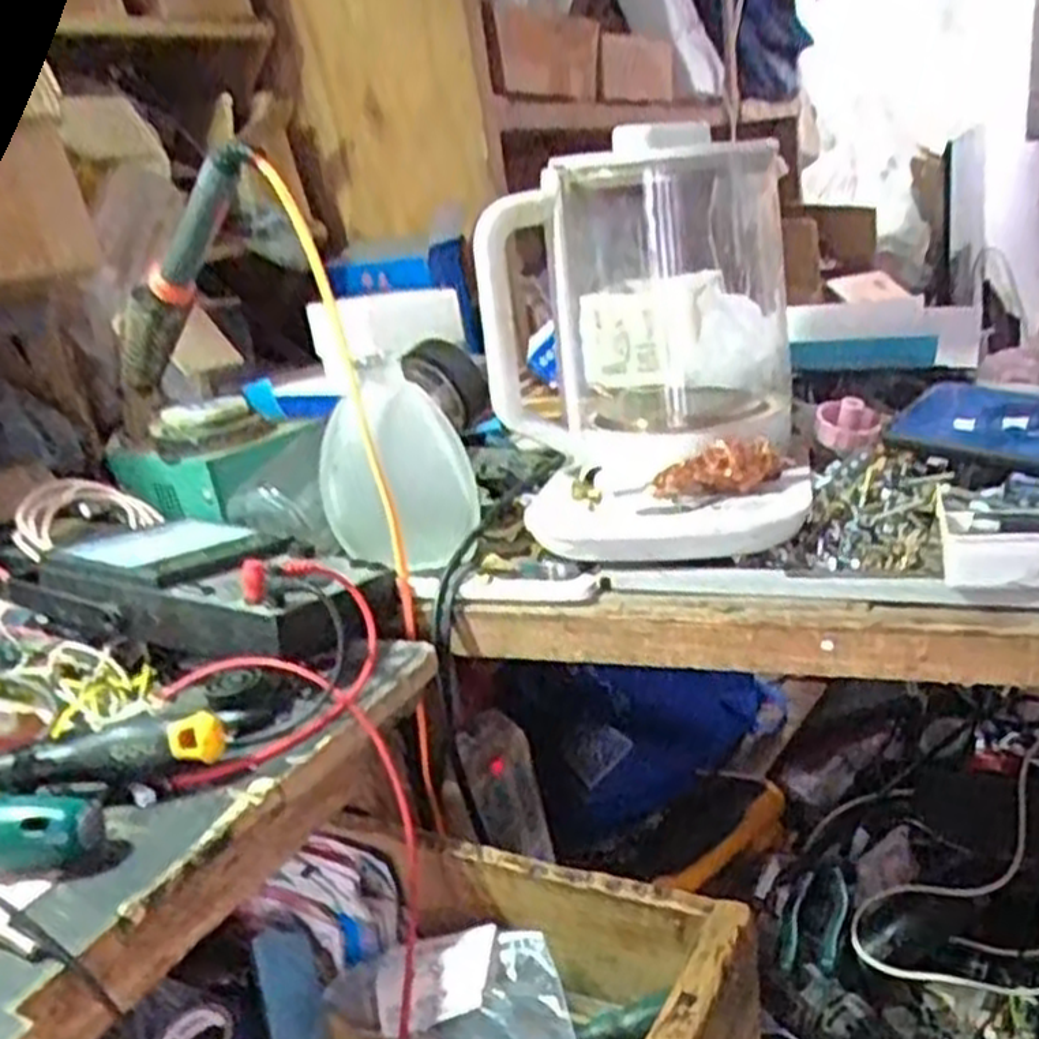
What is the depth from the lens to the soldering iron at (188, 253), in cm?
61.9
